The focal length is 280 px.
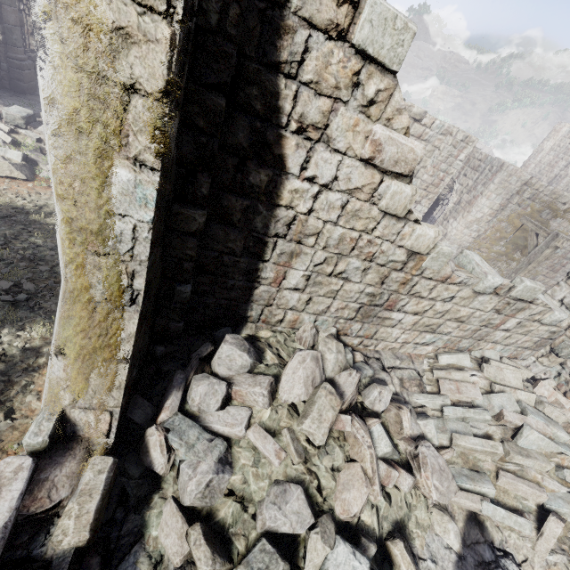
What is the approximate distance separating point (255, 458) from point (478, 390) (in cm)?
455

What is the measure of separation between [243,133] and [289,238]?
4.54ft

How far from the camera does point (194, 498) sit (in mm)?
2672

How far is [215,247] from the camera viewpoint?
3730 mm

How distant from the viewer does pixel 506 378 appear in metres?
5.71

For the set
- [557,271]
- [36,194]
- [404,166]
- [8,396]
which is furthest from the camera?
[557,271]

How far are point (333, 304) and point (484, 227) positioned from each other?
15.2 meters

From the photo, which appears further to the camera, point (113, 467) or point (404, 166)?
point (404, 166)

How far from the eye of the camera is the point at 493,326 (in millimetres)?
6008

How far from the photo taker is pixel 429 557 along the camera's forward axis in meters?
3.42

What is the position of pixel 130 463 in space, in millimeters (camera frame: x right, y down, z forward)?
(-1608, 1858, 2965)

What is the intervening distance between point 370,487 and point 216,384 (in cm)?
203

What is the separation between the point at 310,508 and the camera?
9.30ft

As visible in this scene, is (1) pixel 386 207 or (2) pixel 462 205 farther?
(2) pixel 462 205

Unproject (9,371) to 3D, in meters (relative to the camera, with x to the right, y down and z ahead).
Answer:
(-4.61, 1.45, 4.77)

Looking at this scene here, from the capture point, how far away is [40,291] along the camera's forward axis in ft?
20.2

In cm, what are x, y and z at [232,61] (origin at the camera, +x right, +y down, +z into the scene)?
(-43, -184, 235)

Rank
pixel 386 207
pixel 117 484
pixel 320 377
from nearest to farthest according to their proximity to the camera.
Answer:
pixel 117 484, pixel 386 207, pixel 320 377

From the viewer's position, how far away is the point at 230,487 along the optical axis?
2906mm

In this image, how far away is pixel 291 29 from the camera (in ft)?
8.11

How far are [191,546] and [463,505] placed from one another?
3.77 metres

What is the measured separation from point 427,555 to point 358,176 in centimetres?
463

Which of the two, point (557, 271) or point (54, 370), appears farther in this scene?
point (557, 271)
